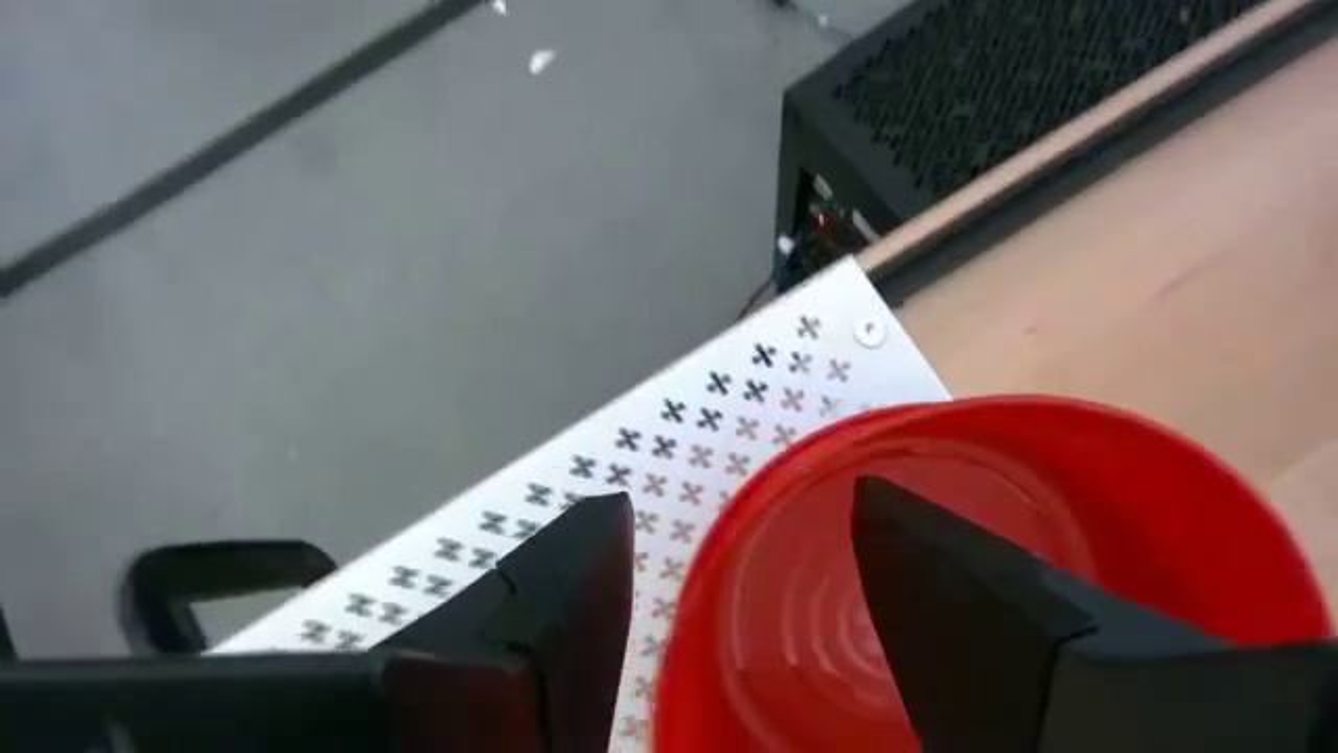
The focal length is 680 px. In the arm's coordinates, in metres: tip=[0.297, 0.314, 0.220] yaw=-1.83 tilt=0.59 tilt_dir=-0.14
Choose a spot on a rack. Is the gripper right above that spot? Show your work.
Rack: pixel (690, 421)
Going straight down, the gripper lands at: (736, 534)
Gap right in the image ~ -0.013 m
Gap up in the image ~ 0.031 m
Image right, in the arm's axes = (cos(yaw), sin(yaw)) = (cos(-1.83), sin(-1.83)) = (-0.256, -0.967)
Image up, in the arm's axes = (-sin(yaw), cos(yaw)) = (0.967, -0.256)
Move = gap right * image right + gap up * image up = -0.013 * (-0.256, -0.967) + 0.031 * (0.967, -0.256) = (0.033, 0.005) m
Goal = tip + move = (0.297, 0.314) + (0.033, 0.005) = (0.330, 0.319) m
Distance to move = sqrt(0.033**2 + 0.005**2) = 0.033 m
Lined up (within 0.02 m)? 0.033 >= 0.02, so no
